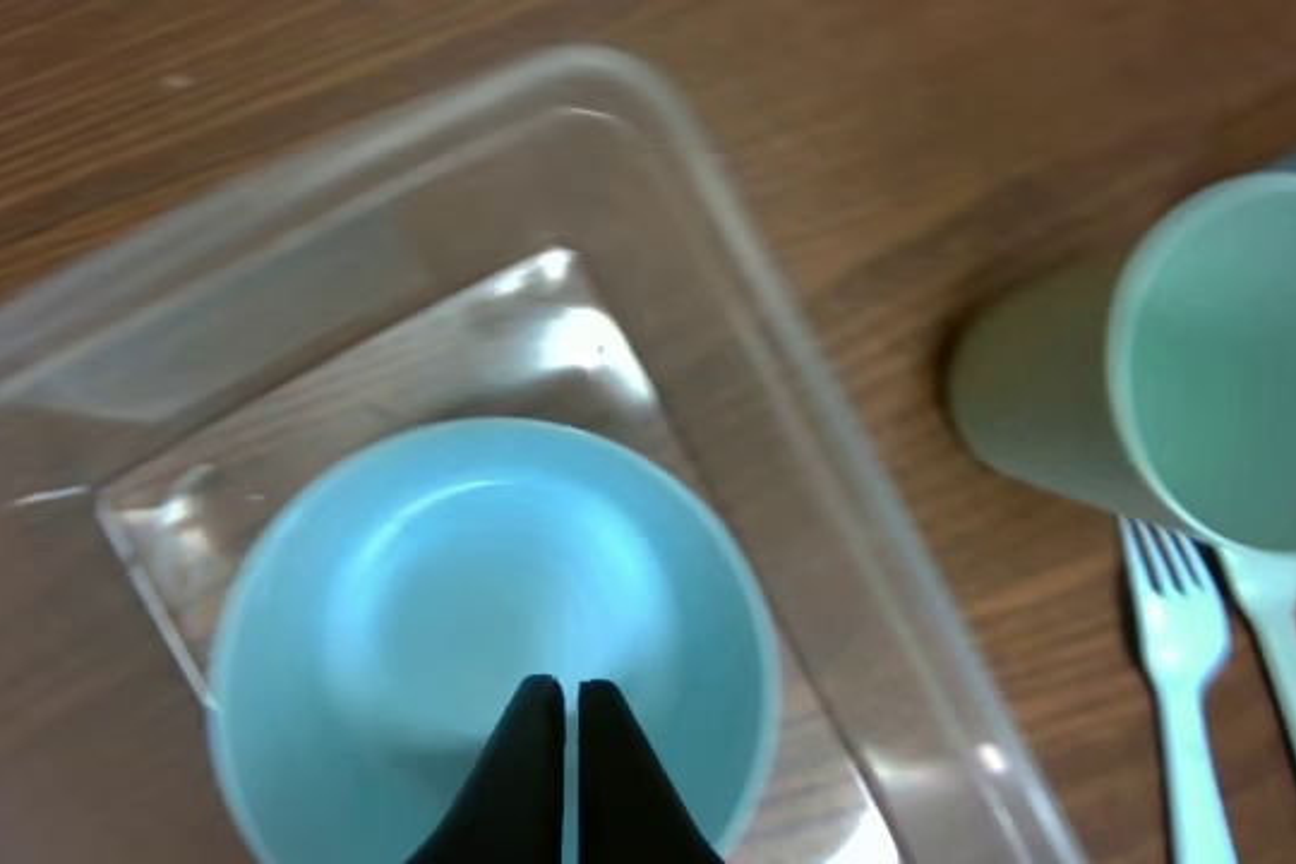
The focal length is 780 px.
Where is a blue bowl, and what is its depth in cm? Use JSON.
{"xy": [493, 553], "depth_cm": 21.3}
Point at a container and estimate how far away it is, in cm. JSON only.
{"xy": [500, 260], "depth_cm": 23.2}
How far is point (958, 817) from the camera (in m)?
0.24
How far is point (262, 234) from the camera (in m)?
0.23
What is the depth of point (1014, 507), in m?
0.24
